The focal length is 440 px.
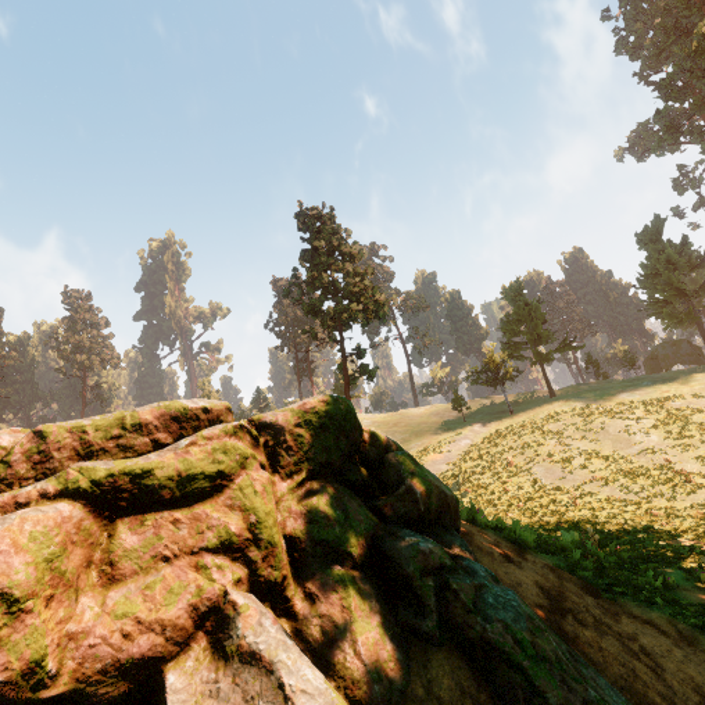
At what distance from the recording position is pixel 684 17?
160ft

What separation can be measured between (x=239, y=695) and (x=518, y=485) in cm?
2520

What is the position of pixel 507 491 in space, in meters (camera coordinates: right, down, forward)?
(8.87, 7.99, 25.32)

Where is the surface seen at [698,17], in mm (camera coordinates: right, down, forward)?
(40576, -39182, 51700)

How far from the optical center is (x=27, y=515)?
170 inches

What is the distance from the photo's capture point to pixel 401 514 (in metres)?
7.01

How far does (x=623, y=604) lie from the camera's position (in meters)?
8.09

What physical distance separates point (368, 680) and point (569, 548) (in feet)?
26.1

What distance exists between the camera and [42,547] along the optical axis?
4169 millimetres

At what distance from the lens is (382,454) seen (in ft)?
26.5

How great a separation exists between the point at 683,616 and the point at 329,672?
739cm

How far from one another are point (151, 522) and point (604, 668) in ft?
20.1

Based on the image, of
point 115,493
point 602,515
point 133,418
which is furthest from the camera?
point 602,515

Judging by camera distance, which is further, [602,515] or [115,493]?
[602,515]

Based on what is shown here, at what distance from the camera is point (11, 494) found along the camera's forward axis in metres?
4.60

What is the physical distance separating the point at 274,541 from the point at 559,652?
3593mm

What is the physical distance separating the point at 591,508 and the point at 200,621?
67.7 feet

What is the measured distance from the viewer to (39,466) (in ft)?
17.7

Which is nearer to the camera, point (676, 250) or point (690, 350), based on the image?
point (676, 250)

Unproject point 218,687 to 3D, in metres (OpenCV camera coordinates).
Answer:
(-1.24, 3.12, 4.13)

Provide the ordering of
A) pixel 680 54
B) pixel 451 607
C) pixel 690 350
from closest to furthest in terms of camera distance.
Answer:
pixel 451 607 < pixel 680 54 < pixel 690 350

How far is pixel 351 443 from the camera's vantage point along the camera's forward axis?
7288mm

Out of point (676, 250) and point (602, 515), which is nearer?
point (602, 515)
